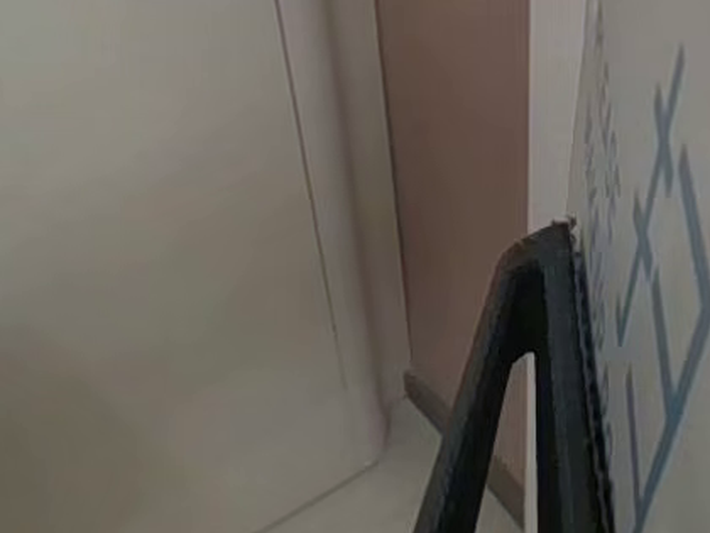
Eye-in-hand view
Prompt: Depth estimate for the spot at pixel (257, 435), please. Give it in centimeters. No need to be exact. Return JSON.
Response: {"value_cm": 112}

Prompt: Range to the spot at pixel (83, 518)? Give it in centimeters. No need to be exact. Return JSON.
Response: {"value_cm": 105}

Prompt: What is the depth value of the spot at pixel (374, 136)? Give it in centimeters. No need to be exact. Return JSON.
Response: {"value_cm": 105}

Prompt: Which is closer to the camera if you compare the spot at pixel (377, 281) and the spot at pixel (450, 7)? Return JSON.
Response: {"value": "spot at pixel (450, 7)"}

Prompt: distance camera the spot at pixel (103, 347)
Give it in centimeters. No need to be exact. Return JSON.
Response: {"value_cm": 93}

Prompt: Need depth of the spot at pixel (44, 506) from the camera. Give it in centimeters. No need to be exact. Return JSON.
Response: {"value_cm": 101}

